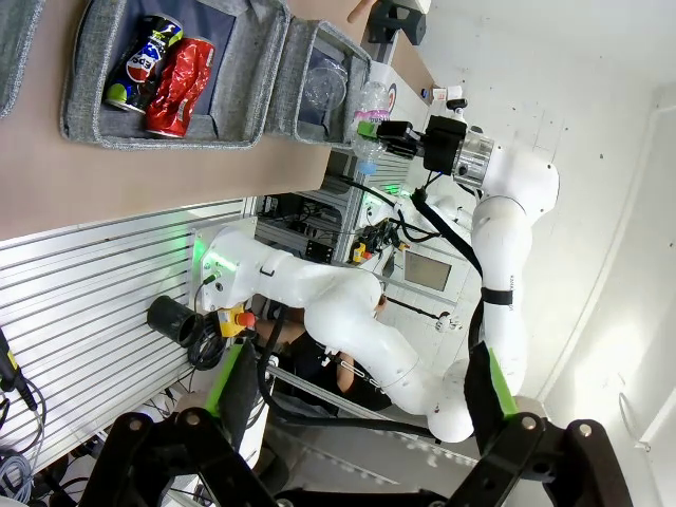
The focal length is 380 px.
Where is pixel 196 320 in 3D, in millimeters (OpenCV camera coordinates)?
(-319, 136, 791)

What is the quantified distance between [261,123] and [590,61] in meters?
3.273

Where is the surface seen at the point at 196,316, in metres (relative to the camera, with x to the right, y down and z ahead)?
(-0.315, 0.126, 0.784)

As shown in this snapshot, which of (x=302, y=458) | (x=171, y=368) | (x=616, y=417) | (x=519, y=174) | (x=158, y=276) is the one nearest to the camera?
(x=519, y=174)

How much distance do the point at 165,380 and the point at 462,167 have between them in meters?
0.836

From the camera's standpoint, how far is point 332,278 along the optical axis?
2.705 ft

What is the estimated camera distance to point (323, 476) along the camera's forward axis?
296.2cm

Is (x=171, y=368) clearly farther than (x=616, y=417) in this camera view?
No

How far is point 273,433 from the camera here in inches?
129.90

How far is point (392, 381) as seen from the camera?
0.742 m

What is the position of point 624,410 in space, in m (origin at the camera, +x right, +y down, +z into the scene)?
(1.618, 0.871, 1.643)

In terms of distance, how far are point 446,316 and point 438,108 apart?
5.582 feet

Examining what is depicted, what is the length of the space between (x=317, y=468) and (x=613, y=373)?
8.270ft

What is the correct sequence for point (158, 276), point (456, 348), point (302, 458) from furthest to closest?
1. point (456, 348)
2. point (302, 458)
3. point (158, 276)

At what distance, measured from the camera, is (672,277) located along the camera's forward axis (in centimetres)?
170.9

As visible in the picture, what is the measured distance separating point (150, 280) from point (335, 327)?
0.391 meters

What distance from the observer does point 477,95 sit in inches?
116.90

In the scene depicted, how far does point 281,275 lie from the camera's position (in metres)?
0.821

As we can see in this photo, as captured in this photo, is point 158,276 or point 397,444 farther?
point 397,444

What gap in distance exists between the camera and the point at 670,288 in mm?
1693

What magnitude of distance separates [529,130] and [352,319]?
114.02 inches

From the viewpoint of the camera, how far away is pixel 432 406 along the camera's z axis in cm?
72.4
